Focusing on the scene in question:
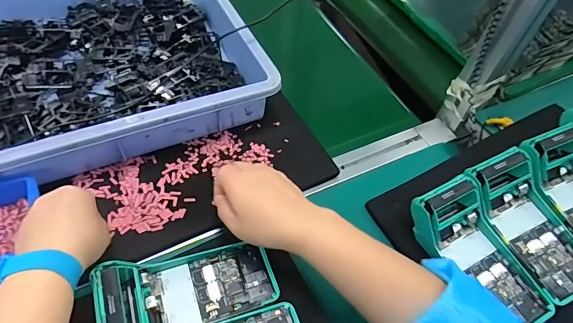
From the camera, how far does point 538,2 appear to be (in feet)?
1.445

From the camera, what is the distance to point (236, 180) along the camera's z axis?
0.409m

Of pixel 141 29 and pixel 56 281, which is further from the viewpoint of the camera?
pixel 141 29

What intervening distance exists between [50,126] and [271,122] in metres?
0.286

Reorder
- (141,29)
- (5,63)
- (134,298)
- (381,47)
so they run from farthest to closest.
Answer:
(381,47) > (141,29) > (5,63) > (134,298)

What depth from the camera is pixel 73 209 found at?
355mm

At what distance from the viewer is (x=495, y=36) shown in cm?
49.0

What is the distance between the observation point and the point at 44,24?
601mm

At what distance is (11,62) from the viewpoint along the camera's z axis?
0.558 metres

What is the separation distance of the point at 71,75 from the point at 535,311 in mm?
650

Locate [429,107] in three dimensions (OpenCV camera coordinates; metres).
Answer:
(0.248, -0.093, 0.694)

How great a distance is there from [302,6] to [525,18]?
0.463 m

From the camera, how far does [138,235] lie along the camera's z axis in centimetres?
44.9

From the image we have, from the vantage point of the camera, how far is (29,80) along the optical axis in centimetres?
54.0

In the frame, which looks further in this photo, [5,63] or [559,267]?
[5,63]

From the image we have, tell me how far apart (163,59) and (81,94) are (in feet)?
0.423

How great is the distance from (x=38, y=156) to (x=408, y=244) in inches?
16.71

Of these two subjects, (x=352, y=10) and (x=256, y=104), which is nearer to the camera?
(x=256, y=104)

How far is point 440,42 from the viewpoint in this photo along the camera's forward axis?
68.1cm

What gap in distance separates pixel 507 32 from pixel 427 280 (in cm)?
32.0

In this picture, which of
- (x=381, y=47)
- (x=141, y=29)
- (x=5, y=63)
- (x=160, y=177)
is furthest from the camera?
(x=381, y=47)

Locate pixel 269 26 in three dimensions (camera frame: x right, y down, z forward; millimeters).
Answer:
(-39, -310, 927)

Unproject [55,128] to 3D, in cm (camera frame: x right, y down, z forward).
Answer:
(-29.1, -4.1, 50.1)
